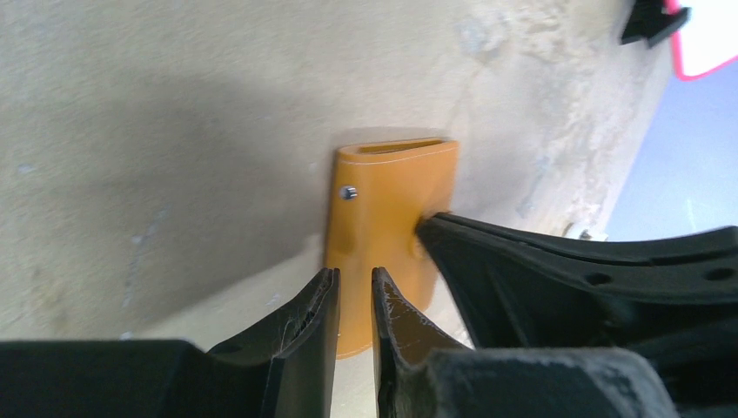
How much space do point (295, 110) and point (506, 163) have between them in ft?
0.575

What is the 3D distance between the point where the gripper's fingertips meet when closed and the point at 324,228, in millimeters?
27

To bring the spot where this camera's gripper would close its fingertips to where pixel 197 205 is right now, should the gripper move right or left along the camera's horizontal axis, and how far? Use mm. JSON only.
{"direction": "left", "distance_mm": 49}

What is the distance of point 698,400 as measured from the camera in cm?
11.4

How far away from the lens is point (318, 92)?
133mm

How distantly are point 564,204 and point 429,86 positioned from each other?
0.282 m

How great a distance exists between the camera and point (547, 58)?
243mm

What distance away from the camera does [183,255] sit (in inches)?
4.81

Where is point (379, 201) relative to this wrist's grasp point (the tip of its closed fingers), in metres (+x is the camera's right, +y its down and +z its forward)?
(0.010, -0.030, 0.016)

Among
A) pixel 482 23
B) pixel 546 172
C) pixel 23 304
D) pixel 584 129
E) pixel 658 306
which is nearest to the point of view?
pixel 23 304

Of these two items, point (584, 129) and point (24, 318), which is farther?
point (584, 129)

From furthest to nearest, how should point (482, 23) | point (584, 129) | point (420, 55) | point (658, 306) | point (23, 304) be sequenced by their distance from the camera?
point (584, 129)
point (482, 23)
point (420, 55)
point (658, 306)
point (23, 304)

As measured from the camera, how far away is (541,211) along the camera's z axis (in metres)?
0.349

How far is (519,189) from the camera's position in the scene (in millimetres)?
292

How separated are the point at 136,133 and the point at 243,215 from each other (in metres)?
0.043

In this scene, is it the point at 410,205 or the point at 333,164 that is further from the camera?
the point at 410,205

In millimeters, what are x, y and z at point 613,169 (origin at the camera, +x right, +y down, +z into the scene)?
(310, -56, 480)

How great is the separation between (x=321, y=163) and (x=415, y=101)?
0.056m

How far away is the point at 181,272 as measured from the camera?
12.4cm

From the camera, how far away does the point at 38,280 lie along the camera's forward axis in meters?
0.097

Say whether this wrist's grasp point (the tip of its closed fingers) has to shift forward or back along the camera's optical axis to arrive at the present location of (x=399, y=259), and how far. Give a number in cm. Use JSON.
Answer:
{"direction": "forward", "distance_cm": 4.2}

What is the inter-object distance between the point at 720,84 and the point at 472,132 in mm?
497

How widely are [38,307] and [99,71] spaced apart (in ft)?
0.214

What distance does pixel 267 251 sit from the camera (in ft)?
0.478

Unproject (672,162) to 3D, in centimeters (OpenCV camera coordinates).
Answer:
(43.0, -7.3, 53.3)

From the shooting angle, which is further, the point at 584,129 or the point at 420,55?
the point at 584,129

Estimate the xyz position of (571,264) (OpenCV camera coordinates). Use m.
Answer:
(0.076, 0.020, 0.143)
